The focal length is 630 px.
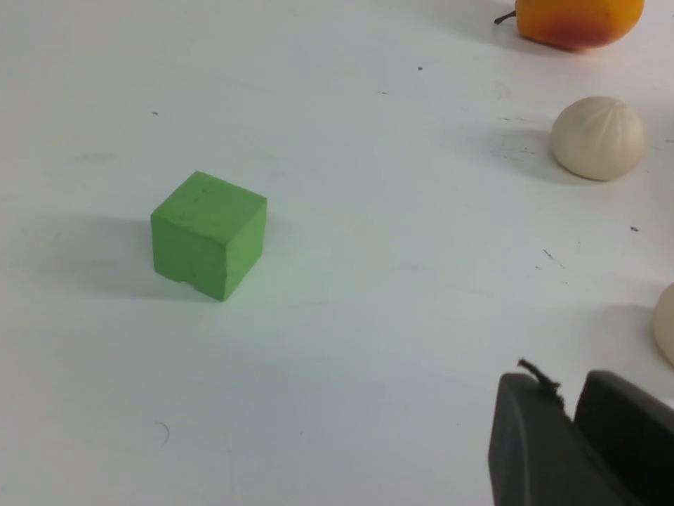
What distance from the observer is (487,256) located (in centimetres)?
31.0

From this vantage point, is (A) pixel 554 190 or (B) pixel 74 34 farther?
(B) pixel 74 34

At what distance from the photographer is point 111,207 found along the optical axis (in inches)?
11.51

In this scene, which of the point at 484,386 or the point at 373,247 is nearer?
the point at 484,386

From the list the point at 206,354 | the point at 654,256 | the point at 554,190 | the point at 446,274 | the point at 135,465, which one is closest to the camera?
the point at 135,465

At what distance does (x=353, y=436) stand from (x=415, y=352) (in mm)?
49

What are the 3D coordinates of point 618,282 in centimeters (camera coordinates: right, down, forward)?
(13.5, 1.4, 31.2)

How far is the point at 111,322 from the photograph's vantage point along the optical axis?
0.245 meters

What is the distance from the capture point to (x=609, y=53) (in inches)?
19.90

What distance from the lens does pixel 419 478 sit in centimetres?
22.0

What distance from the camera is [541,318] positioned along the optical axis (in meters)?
0.286

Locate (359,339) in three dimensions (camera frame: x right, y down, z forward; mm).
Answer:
(9, 36, 259)

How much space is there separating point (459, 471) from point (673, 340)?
0.116m

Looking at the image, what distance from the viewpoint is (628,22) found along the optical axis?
463 mm

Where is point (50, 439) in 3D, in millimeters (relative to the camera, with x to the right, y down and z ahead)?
(-95, 62, 208)

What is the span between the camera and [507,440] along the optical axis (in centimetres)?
10.6

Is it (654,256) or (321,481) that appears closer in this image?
(321,481)

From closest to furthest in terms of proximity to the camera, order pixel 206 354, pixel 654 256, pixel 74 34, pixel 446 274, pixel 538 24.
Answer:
pixel 206 354, pixel 446 274, pixel 654 256, pixel 74 34, pixel 538 24

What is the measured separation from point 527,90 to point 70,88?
29.3 centimetres

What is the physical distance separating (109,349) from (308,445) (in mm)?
84

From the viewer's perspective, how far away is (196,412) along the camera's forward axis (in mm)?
224

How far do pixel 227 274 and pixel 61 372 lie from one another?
70 mm

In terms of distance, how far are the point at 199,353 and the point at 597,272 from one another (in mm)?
196
